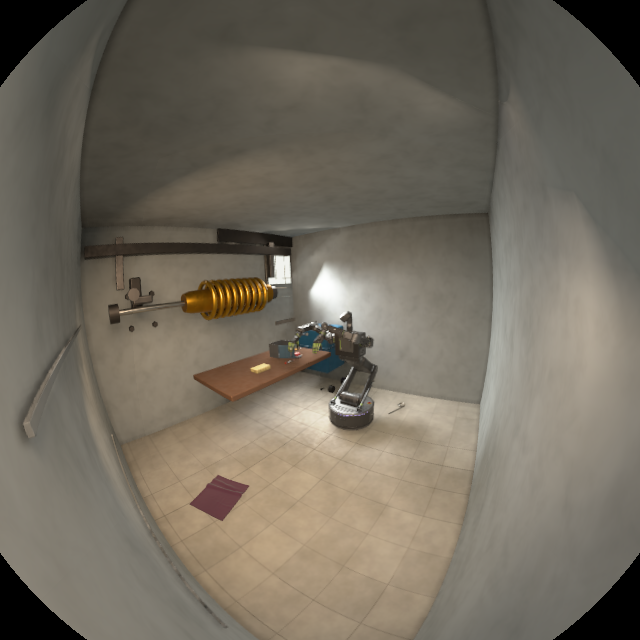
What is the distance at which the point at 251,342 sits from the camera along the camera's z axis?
135.07 inches

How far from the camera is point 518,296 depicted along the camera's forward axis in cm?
94.9

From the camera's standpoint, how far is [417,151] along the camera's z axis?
3.691 ft

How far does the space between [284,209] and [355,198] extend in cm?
76.6

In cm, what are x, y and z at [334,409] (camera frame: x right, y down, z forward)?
(15.6, 96.1, 243.8)

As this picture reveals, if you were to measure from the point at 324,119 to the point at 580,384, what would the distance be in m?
1.349

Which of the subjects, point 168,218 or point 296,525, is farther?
point 168,218

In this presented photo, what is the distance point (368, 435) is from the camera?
2283 millimetres

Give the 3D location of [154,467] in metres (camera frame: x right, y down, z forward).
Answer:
(-1.606, 1.431, 1.608)

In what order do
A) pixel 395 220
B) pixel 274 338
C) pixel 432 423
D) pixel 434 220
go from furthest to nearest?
1. pixel 274 338
2. pixel 395 220
3. pixel 434 220
4. pixel 432 423

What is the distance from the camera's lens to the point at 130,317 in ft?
6.564

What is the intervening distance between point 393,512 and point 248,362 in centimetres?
191.9

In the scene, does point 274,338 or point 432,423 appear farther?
point 274,338

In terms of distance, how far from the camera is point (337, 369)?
3786mm

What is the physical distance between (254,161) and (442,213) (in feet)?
7.369

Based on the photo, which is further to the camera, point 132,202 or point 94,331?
point 94,331

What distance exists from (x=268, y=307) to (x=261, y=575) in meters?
3.378

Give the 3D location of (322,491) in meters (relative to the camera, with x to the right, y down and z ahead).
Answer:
(0.020, 1.359, 1.554)

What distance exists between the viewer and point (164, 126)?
67.6 cm

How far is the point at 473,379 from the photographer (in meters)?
2.538

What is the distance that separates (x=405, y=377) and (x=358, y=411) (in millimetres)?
1109

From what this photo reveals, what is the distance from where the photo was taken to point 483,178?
4.315 feet

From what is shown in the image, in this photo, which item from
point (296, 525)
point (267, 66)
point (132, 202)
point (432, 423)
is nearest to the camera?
point (267, 66)
